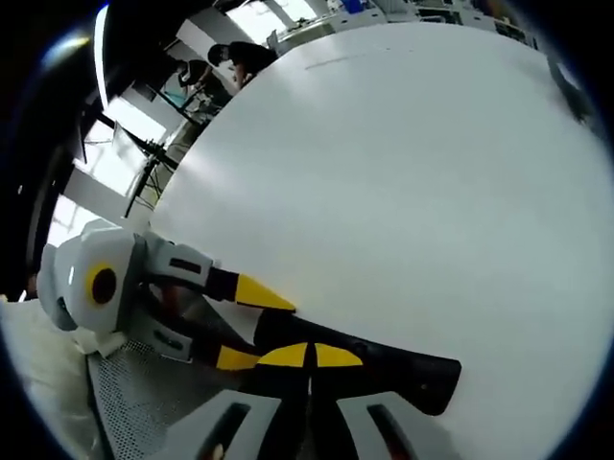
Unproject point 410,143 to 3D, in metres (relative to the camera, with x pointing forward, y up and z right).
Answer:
(0.162, 0.102, 0.100)

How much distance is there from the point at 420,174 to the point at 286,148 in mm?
185

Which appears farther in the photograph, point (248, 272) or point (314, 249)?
point (248, 272)

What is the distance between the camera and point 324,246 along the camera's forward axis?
0.17m

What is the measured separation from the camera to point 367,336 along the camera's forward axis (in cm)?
12.6

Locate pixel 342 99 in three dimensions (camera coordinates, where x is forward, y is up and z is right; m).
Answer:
(0.245, 0.226, 0.051)

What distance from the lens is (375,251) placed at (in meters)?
0.15

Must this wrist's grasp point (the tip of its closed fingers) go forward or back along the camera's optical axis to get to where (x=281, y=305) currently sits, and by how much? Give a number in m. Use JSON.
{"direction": "forward", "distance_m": 0.021}

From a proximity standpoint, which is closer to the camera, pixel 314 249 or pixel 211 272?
pixel 211 272

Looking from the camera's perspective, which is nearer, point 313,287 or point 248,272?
point 313,287

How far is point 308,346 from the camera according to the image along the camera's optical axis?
9.7 centimetres

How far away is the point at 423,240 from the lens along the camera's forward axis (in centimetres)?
13.0

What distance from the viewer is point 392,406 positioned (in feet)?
0.15

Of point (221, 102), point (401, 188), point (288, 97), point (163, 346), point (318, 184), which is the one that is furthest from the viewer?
point (221, 102)

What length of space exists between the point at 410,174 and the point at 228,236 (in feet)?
0.71

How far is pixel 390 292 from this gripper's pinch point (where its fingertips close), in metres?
0.05

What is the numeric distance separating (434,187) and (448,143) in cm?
5.9

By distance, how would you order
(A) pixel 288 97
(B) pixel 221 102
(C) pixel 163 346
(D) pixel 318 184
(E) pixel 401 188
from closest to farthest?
(C) pixel 163 346, (E) pixel 401 188, (D) pixel 318 184, (A) pixel 288 97, (B) pixel 221 102

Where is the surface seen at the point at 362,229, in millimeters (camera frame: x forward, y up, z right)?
(158, 14, 43)

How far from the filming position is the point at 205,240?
27.3 centimetres

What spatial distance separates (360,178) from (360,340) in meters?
0.14

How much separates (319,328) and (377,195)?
0.12 meters

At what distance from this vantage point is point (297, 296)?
0.17 metres

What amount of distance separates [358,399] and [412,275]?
0.316ft

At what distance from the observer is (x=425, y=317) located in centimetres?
11.1

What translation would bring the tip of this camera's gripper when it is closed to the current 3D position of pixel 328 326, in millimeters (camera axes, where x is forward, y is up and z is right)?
(15, -4, 4)

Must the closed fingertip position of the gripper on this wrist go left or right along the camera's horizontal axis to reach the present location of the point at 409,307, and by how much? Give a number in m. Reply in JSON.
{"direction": "right", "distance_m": 0.056}
